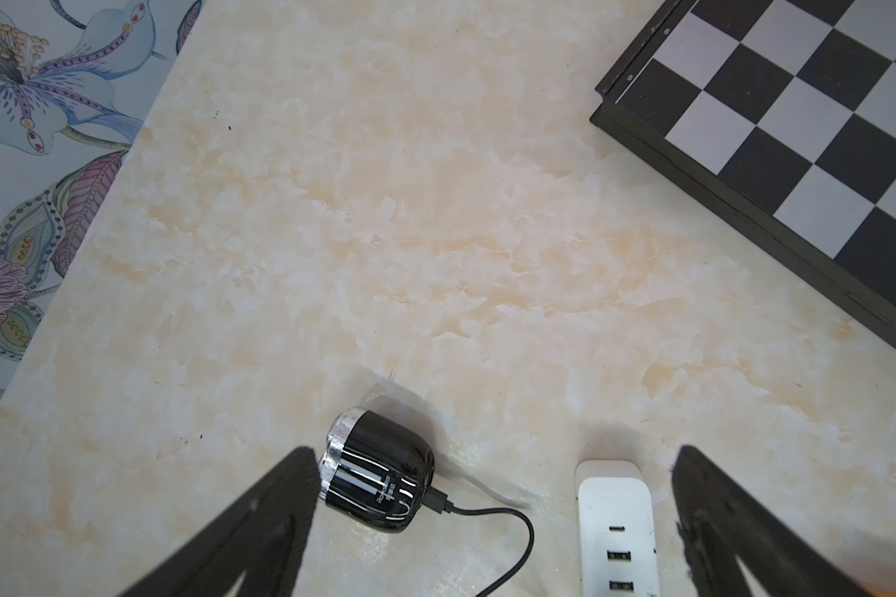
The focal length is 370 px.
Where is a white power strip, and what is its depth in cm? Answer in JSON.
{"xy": [616, 511], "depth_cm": 20.3}
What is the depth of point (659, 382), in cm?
23.3
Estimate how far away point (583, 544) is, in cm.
20.3
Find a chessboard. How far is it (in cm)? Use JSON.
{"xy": [816, 88], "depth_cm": 20.8}
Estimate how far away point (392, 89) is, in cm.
29.4
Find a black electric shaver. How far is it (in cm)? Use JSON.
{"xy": [376, 464], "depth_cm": 22.2}
